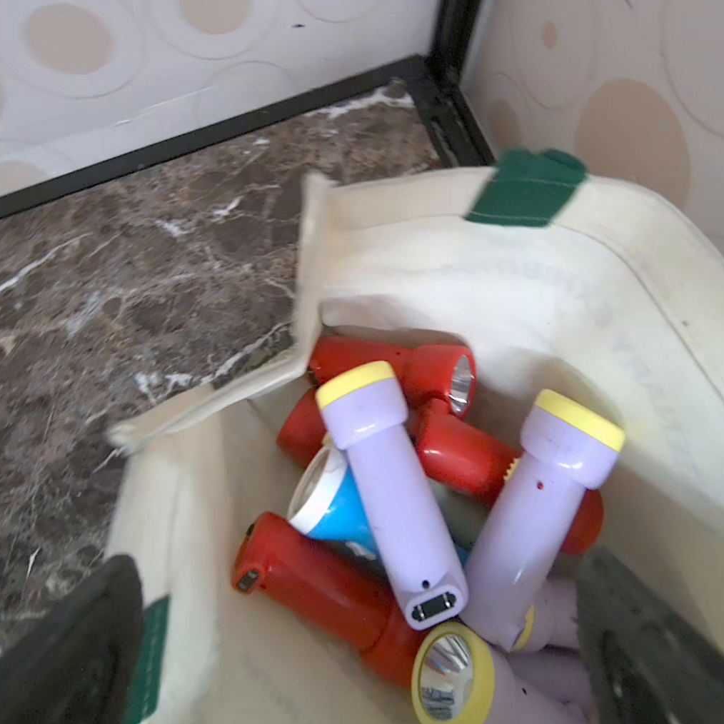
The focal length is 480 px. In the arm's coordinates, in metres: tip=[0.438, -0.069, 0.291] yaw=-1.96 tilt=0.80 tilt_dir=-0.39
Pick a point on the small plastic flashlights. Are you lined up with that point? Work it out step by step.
Small plastic flashlights: at (388, 473)
Spot straight below the gripper: (360, 521)
Gap right in the picture ≈ 0.014 m
Gap up in the picture ≈ 0.023 m
Picture right, in the arm's axes = (cos(yaw), sin(yaw)) = (cos(-1.96), sin(-1.96)) = (-0.379, -0.925)
Picture up, in the arm's axes = (-sin(yaw), cos(yaw)) = (0.925, -0.379)
Move = gap right * picture right + gap up * picture up = 0.014 * (-0.379, -0.925) + 0.023 * (0.925, -0.379) = (0.016, -0.022) m
Target = tip + move = (0.438, -0.069) + (0.016, -0.022) = (0.454, -0.091) m
Distance to move = sqrt(0.016^2 + (-0.022)^2) = 0.027 m
Lined up (within 0.02 m)? 0.027 >= 0.02, so no
